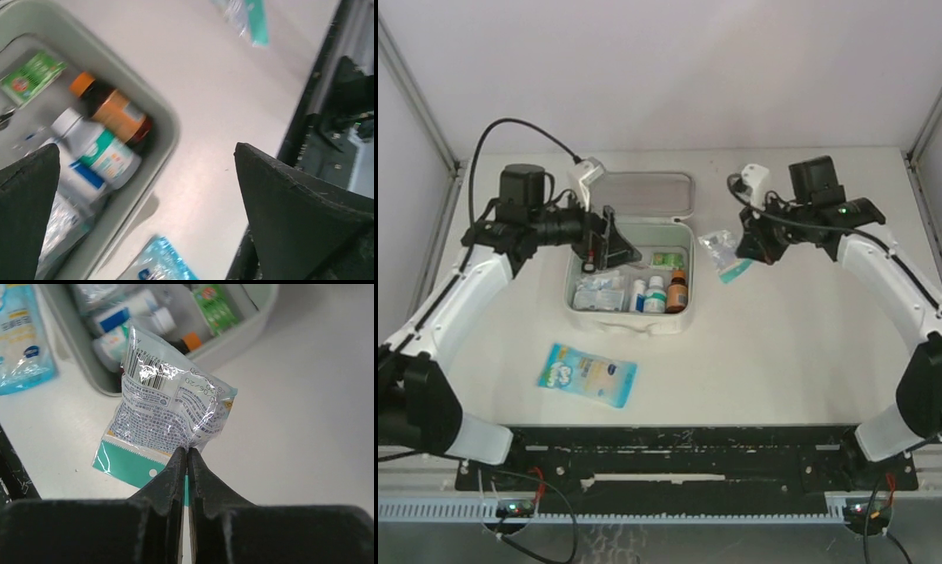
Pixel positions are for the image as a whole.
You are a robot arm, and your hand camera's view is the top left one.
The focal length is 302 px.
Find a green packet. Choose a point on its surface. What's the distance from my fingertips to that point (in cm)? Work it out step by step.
Where the fingertips would meet: at (146, 150), depth ≈ 14.9 cm
Green packet: at (31, 77), depth ≈ 32.6 cm
Forward = object depth − fingertip depth = 32.6 − 14.9 = 17.7 cm
Right of the fingertips ≈ -12.8 cm
Down from the fingertips ≈ -5.9 cm
Total distance = √(forward² + right² + down²) = √(17.7² + (-12.8)² + (-5.9)²) = 22.6 cm
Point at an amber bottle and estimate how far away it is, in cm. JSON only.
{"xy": [116, 113], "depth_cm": 33.3}
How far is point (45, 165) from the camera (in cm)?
12.7
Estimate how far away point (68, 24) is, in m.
0.306
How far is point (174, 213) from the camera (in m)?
0.387
